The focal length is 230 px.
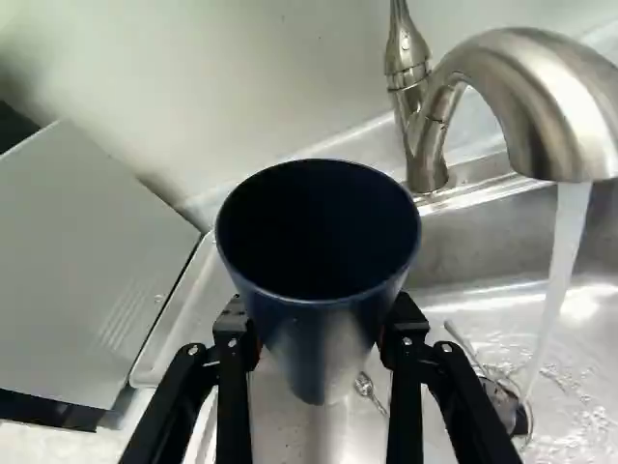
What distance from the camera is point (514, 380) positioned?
33.3 cm

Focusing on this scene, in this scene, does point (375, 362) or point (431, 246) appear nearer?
point (431, 246)

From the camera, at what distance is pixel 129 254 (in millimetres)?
386

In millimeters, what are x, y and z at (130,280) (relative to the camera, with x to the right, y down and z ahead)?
(-309, 64, 379)

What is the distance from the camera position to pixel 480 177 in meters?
0.315

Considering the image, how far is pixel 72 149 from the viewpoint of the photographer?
0.348 metres

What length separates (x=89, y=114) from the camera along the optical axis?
41.2 centimetres

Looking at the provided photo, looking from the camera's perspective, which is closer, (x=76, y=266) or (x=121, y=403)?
(x=76, y=266)

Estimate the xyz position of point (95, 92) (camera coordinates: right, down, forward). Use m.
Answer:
(-0.381, -0.256, 0.382)

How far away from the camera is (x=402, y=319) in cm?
12.8

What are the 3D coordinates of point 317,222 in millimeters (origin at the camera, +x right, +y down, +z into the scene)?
(0, -12, 145)

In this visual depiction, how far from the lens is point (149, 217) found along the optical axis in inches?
17.00

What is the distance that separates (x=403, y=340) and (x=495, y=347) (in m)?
0.361

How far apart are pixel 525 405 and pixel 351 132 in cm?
47.9

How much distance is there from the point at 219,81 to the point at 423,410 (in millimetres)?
607

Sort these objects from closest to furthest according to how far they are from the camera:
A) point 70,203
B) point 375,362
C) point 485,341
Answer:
point 70,203 < point 485,341 < point 375,362

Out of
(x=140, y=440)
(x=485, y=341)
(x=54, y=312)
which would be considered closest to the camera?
(x=140, y=440)

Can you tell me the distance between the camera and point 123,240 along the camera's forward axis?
0.381 metres

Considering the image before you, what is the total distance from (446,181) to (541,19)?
230mm

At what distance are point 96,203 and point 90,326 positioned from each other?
0.185 meters

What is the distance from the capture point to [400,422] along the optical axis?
8.7 cm

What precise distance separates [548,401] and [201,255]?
0.641 m

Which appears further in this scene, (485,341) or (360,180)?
(485,341)
